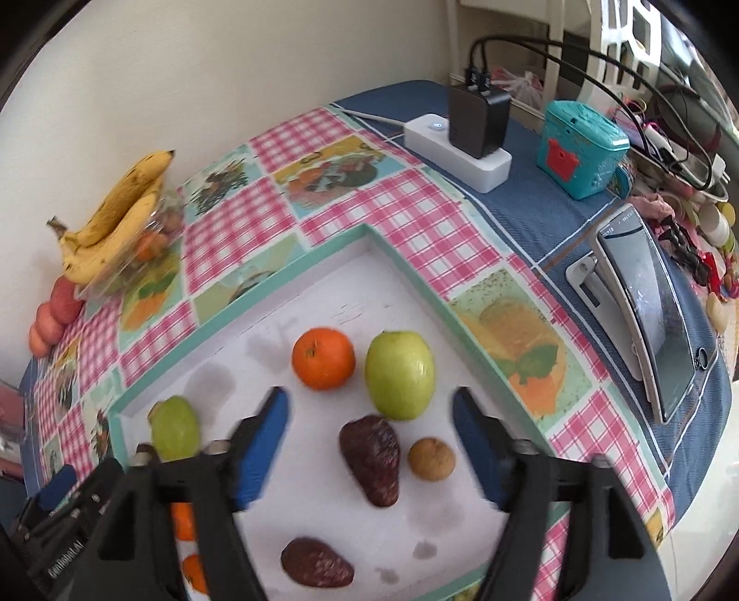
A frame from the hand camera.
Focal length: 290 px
**For this image, is the camera closer to the blue cloth @ column 545, row 217 or not, when compared with the black adapter @ column 478, row 118?**
no

**Measure the straight-line distance from the spot at column 215, row 326 to the spot at column 238, row 343. Give it in m.**
0.023 m

**Compute the depth of the spot at column 586, row 266 in camera coordinates. Give it in m.**
0.170 m

**How far away does the white power strip @ column 459, row 166 sit from the point where this was shot, in m?**
0.229 m

**What's the camera's distance to the teal toy box @ column 580, row 148, in m?**
0.169 m

**The spot at column 265, row 292 is how far from the camera, in m?**
0.194 m

**What distance separates the spot at column 457, row 334 from the camera, in m?**
0.161 m

**Tell me the distance between the camera and the spot at column 190, row 206. Give it in m.**
0.305 m

